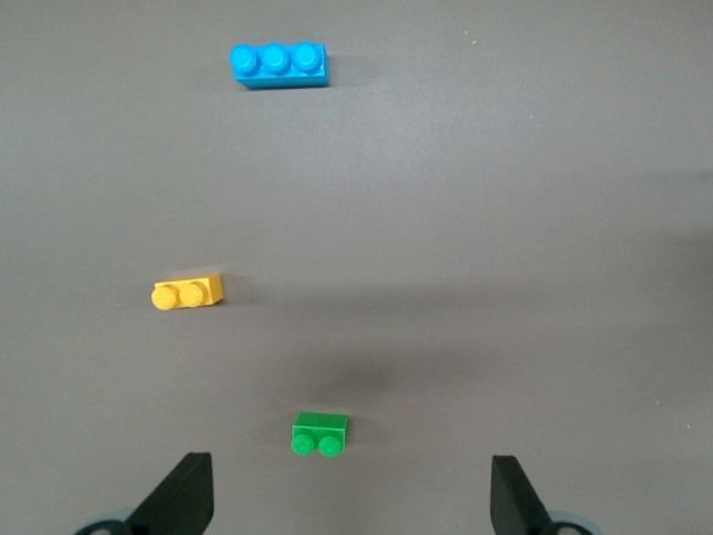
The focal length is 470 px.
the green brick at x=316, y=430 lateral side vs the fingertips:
Left.
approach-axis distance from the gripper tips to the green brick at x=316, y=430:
386 mm.
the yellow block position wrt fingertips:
Left by 201 mm, up by 24 mm and forward by 356 mm.
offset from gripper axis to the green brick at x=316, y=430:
Left by 71 mm and down by 143 mm.
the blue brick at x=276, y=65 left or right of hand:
Left.
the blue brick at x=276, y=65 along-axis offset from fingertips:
334 mm.
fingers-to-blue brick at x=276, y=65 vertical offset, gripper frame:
Up by 258 mm.
